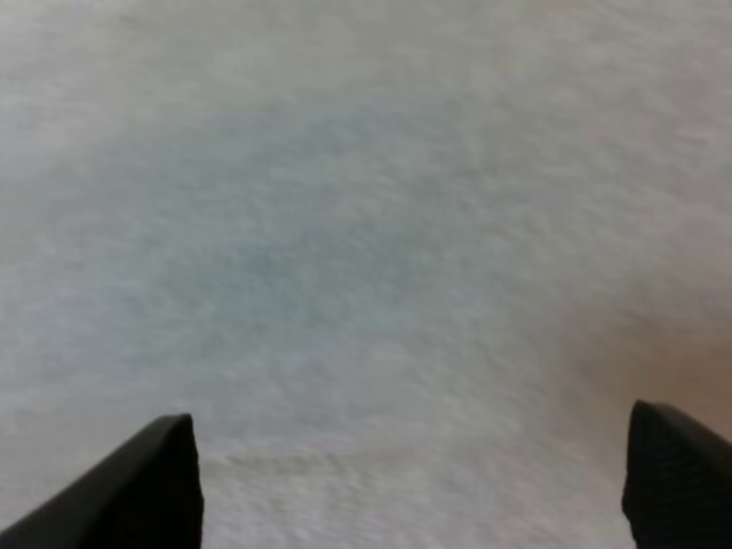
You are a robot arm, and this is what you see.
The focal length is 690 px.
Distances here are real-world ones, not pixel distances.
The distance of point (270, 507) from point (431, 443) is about 8.8 centimetres.
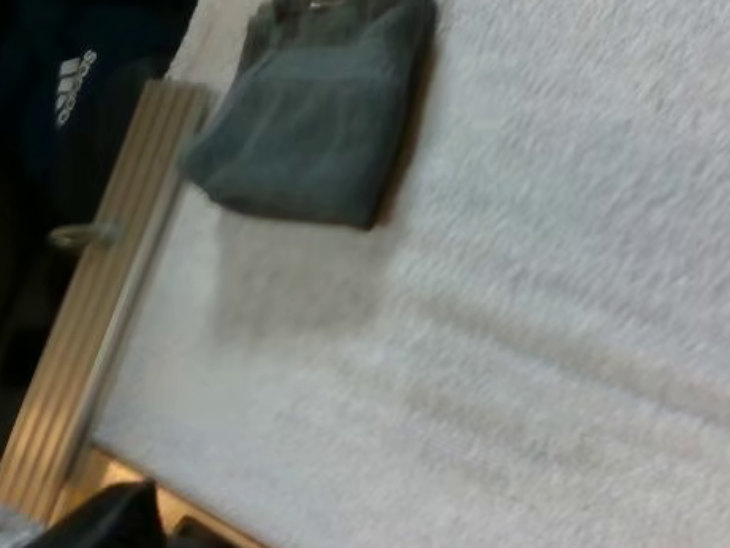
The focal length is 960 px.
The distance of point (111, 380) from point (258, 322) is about 16.7 centimetres.
